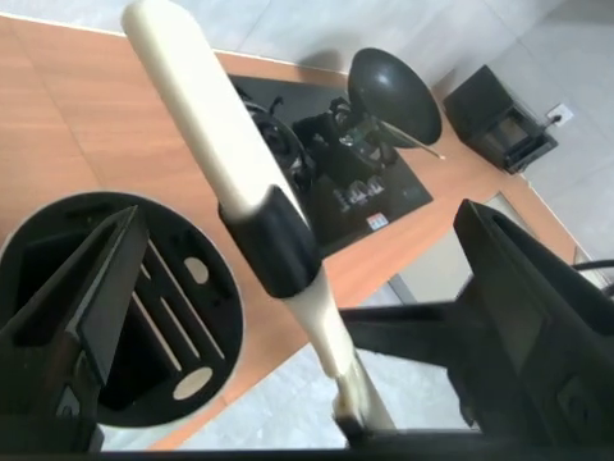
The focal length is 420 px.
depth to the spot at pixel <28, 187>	0.40 m
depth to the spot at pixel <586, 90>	1.53 m
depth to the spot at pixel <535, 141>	1.51 m
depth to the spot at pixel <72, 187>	0.44 m
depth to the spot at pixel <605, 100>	1.51 m
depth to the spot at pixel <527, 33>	1.58 m
